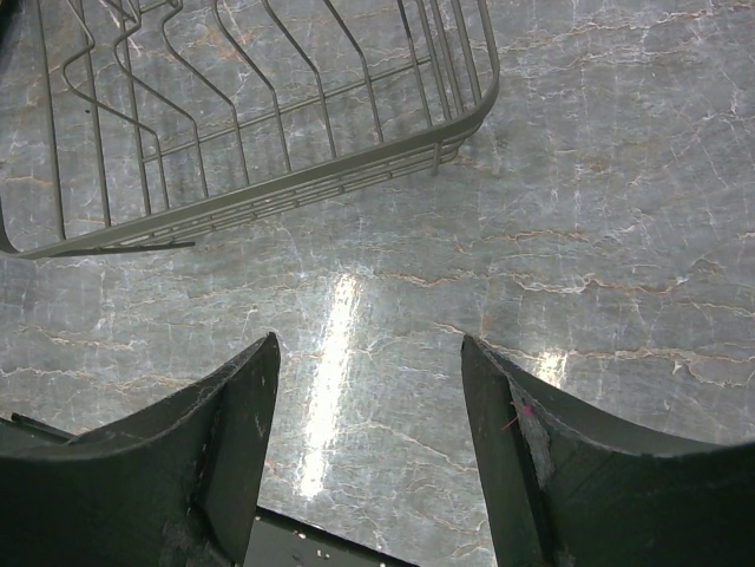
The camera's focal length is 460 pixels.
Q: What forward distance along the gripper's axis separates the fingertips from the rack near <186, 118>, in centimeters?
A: Still 22.8 cm.
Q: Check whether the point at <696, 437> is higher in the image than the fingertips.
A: No.
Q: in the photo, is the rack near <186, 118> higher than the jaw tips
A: Yes.
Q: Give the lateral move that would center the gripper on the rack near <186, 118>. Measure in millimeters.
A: Close to 134 mm to the left.
